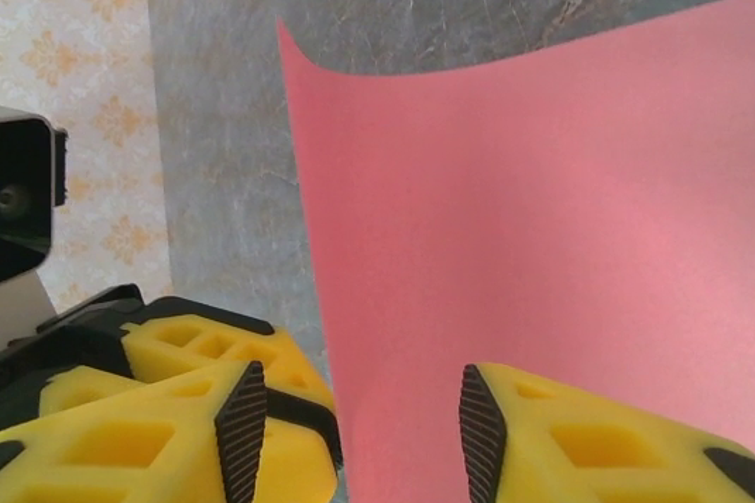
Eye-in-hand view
Operator: In this image, how far are the gripper's fingertips from the curled pink sheet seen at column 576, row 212?
Robot: About 7.9 cm
